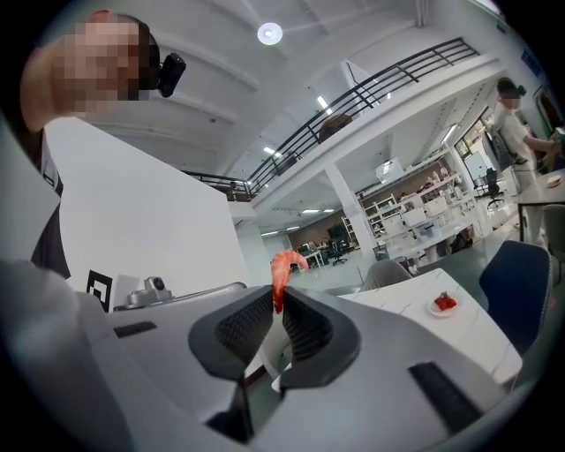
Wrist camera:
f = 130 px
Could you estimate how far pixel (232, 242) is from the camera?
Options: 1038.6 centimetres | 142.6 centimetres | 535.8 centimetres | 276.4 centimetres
142.6 centimetres
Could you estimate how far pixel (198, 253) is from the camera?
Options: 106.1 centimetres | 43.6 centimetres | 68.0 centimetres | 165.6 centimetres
106.1 centimetres
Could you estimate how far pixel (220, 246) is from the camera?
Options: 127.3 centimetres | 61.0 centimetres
127.3 centimetres
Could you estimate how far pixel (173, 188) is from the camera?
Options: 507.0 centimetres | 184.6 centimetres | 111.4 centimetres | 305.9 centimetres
111.4 centimetres
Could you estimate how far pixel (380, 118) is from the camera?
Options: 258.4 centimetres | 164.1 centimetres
164.1 centimetres
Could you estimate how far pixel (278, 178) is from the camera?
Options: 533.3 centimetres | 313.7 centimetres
313.7 centimetres
